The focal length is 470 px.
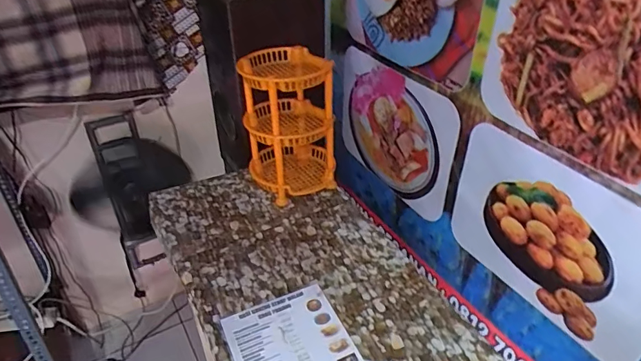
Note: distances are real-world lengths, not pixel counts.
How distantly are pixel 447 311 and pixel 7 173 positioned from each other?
1.241 m

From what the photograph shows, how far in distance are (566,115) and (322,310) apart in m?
0.648

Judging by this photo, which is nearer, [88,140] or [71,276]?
[88,140]

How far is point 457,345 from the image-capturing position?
2.815ft

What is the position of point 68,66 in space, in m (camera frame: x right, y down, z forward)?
(-0.660, -0.297, 1.217)

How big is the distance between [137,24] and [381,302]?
961 millimetres

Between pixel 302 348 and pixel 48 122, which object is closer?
pixel 302 348

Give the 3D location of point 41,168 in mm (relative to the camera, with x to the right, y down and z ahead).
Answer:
(-818, -35, 1365)

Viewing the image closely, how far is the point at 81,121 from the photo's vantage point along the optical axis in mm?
1391

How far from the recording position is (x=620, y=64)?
33.42 inches

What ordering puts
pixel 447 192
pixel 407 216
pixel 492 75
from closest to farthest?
1. pixel 492 75
2. pixel 447 192
3. pixel 407 216

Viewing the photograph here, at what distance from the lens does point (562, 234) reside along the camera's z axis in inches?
42.34

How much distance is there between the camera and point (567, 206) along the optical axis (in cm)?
103.8

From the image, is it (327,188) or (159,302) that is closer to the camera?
(327,188)

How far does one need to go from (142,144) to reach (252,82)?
62.2 centimetres

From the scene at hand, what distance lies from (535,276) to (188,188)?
3.041 ft

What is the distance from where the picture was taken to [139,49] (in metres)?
1.257

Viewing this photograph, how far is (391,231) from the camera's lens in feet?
5.557

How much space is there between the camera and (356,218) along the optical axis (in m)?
1.145

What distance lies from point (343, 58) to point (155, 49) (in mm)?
636

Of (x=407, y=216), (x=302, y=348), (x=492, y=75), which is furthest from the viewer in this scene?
(x=407, y=216)

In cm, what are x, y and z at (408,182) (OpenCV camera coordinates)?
(28.9, 0.5, 152.7)

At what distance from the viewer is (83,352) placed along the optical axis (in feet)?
5.456
